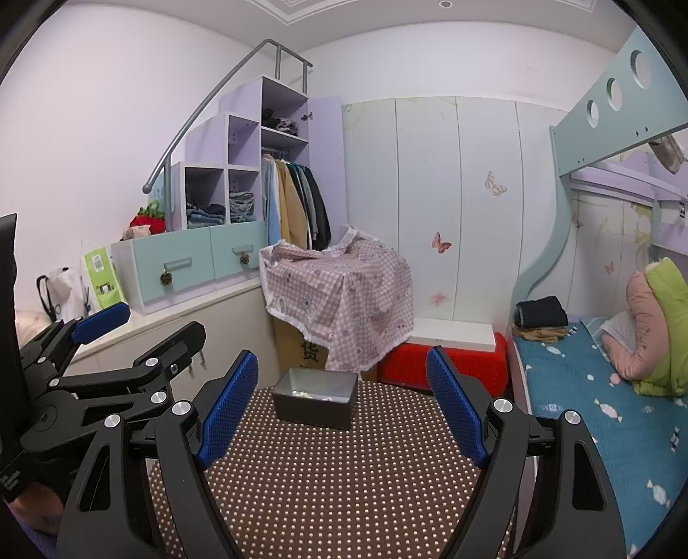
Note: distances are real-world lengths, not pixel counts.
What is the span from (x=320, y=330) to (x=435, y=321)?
88.7cm

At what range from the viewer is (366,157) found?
1.605 m

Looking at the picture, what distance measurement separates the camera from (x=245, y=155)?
131.4 centimetres

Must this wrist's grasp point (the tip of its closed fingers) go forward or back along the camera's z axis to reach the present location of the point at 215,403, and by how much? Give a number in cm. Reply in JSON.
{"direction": "back", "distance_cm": 5.0}

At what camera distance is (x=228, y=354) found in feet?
3.564

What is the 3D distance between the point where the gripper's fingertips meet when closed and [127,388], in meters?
0.108

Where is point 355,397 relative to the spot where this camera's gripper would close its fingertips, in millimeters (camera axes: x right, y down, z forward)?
(29, 169, 335)

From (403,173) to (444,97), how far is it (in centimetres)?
60.8

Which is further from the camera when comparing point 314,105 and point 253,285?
point 314,105

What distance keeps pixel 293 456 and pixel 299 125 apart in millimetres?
1930

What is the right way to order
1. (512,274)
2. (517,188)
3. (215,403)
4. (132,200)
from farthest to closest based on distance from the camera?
(512,274) → (517,188) → (132,200) → (215,403)

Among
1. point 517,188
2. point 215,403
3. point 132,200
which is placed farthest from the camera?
point 517,188

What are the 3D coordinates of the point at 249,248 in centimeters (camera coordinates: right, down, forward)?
(-45.5, -19.5, 128.7)

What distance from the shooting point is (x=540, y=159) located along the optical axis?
3.647ft

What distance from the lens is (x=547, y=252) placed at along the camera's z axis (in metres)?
1.226

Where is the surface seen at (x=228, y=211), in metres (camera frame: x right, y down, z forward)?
(-0.524, -0.360, 1.158)

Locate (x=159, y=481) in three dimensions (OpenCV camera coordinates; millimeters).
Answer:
(-285, 309, 261)

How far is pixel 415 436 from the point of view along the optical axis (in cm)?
39.2

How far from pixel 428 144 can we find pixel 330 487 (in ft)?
5.615

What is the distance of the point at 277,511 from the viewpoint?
0.257m

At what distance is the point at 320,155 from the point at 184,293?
4.127 ft

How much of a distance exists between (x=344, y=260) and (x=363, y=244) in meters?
0.258

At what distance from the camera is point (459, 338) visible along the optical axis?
138.1 centimetres

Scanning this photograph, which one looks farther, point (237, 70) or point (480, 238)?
point (480, 238)

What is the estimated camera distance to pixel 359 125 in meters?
1.559

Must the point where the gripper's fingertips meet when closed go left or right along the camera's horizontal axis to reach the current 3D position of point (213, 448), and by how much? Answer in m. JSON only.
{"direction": "left", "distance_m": 0.041}
